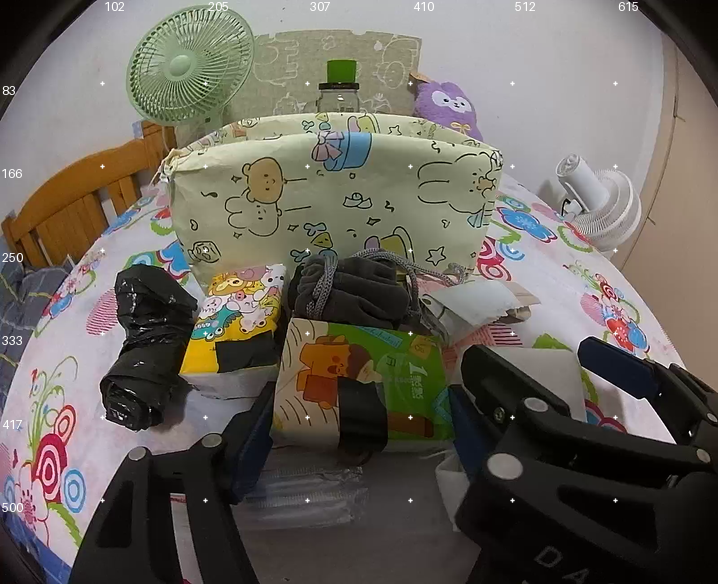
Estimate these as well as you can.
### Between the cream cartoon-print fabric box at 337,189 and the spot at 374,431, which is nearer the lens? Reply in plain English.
The spot at 374,431 is the nearer one.

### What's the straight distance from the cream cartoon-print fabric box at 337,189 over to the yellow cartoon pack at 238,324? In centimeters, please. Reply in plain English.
roughly 8 cm

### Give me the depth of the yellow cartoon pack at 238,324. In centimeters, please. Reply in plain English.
Its depth is about 12 cm.

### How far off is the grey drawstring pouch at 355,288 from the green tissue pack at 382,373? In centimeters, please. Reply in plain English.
About 5 cm.

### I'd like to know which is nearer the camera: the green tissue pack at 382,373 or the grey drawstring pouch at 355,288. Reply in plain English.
The green tissue pack is closer.

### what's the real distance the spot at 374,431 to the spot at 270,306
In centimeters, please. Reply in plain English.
Best guess: 8 cm.

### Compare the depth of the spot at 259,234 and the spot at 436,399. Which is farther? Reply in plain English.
That's the spot at 259,234.

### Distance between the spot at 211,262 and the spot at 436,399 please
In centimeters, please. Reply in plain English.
Straight line: 14 cm.

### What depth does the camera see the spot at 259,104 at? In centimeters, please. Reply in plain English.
Estimated at 44 cm.

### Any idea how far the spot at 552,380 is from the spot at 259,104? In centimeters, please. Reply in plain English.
Roughly 66 cm in a straight line.

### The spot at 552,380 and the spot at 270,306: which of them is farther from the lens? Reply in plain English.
I'd go with the spot at 270,306.

